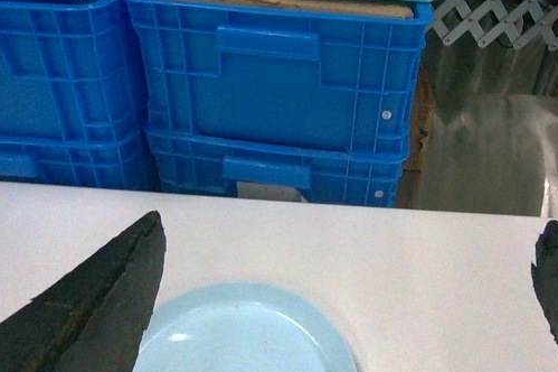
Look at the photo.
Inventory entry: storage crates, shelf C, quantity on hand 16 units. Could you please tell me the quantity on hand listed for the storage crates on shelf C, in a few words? 16 units
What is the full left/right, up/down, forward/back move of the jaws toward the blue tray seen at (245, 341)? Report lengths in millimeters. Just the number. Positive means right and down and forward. (-62, +253, +145)
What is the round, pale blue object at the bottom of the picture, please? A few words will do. A plate or shallow dish
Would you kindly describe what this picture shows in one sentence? A pale blue round dish sits on a white table between two dark gripper fingers, with stacked blue plastic crates behind the table.
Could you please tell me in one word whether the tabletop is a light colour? Yes
